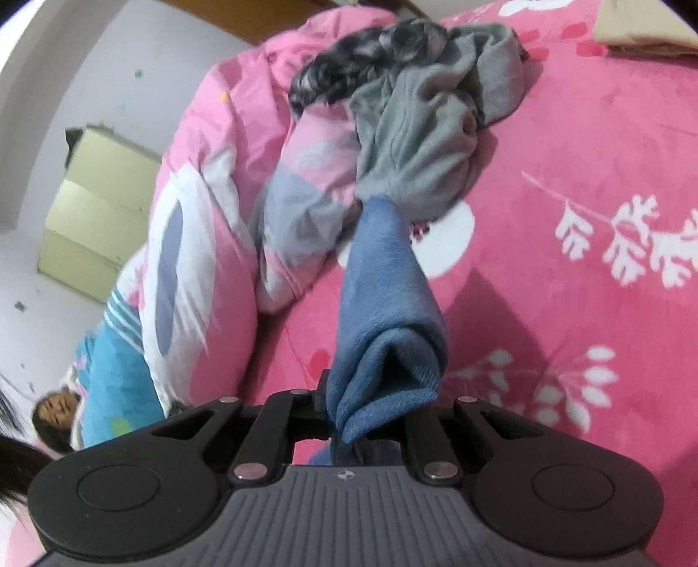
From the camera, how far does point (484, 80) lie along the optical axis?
0.972 ft

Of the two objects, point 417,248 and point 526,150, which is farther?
point 417,248

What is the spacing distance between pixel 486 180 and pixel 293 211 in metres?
0.253

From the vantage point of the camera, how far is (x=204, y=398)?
47.6cm

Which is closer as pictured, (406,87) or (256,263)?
(406,87)

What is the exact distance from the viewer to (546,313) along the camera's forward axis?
0.683 feet

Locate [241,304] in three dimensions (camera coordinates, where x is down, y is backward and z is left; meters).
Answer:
(0.005, -0.482, 0.168)

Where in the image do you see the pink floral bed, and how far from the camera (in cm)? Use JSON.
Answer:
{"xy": [589, 183], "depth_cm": 20.5}

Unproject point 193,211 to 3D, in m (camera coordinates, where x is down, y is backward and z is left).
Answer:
(-0.136, -0.439, 0.237)

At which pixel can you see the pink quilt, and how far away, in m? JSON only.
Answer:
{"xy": [218, 196], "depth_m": 0.447}

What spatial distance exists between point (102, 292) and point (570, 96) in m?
2.182

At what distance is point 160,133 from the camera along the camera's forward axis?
5.092ft

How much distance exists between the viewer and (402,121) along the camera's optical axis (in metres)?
0.330

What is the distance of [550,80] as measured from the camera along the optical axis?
0.266 m

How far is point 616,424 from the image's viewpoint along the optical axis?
13.6 centimetres

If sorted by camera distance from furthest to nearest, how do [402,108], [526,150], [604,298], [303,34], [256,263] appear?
[303,34], [256,263], [402,108], [526,150], [604,298]

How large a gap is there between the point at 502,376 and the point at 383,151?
0.288 meters

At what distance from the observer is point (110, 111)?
1361 millimetres

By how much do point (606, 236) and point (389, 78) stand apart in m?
0.319
